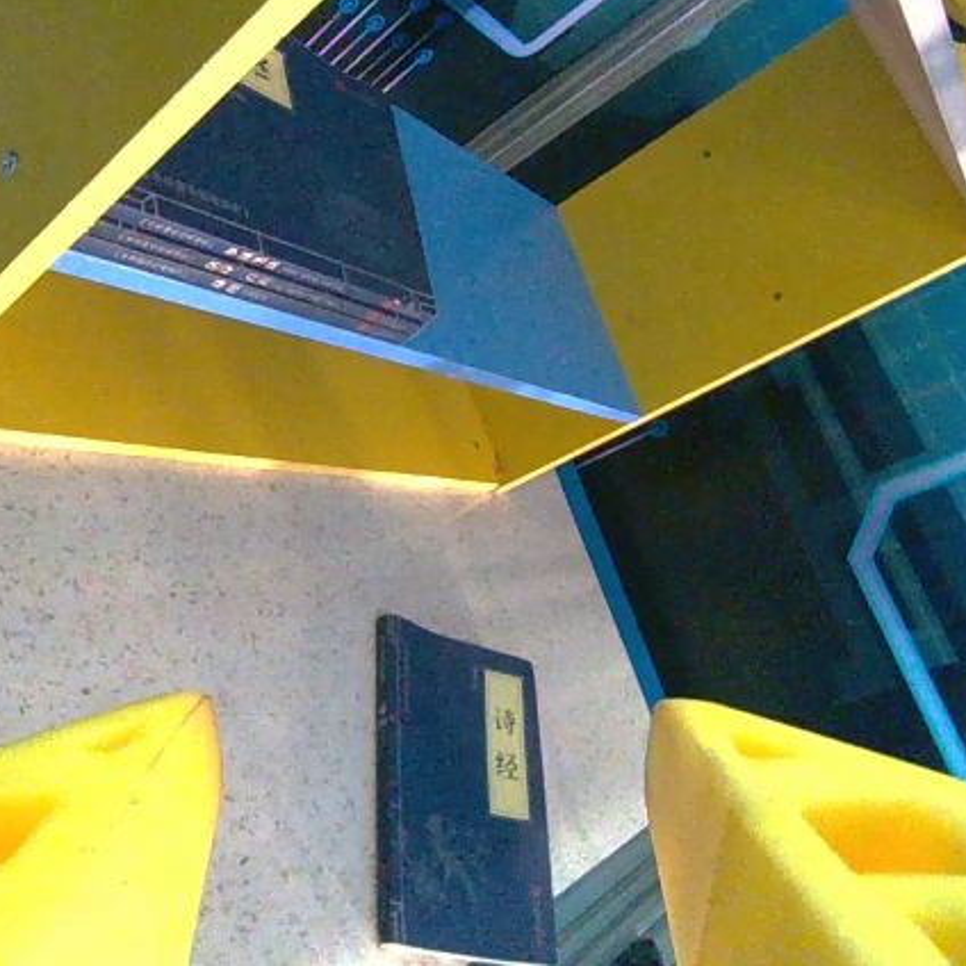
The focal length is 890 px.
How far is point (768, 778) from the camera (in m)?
0.07
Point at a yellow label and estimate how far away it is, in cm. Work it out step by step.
Position in the image: (506, 773)
Endpoints: (502, 672), (509, 815)
Size in pixels = √((509 − 502)² + (815 − 672)²) = 143 px
Actual size ≈ 9.2 cm
Depth = focal length × actual size / size in pixels = 890 × 9.2 / 143 = 57.3 cm
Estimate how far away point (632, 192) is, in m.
0.71
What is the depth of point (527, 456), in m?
0.75
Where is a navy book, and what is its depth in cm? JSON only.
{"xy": [461, 789], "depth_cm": 53.2}
